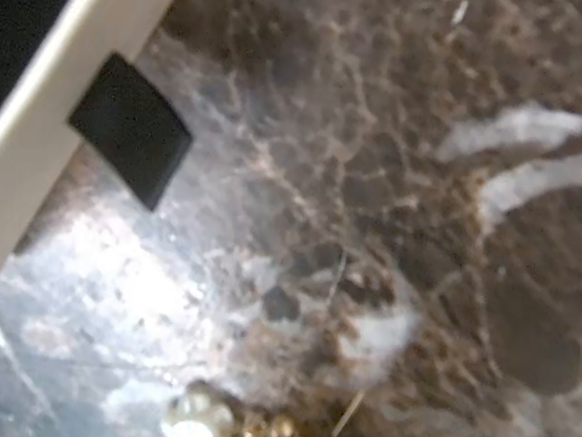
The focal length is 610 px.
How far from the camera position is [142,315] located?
3.93 inches

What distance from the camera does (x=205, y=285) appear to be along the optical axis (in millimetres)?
96

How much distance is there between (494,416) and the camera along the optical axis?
0.317ft

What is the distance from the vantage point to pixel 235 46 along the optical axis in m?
0.083

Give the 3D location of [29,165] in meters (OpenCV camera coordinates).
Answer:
(-0.031, -0.006, 0.072)

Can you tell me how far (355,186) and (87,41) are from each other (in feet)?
0.141

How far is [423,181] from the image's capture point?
8.6cm

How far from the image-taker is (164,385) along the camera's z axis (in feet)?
0.340

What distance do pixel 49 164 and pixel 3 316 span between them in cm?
3.5

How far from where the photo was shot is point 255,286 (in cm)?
9.5

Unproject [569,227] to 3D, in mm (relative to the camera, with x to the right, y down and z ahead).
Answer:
(39, 1, 85)

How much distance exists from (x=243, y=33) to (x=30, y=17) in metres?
0.029

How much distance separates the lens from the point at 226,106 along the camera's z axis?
86 millimetres

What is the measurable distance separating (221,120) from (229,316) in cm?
2.9

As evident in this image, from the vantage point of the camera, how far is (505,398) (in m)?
0.095

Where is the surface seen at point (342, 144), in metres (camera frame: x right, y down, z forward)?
(0.007, -0.010, 0.086)

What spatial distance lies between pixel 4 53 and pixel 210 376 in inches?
2.25
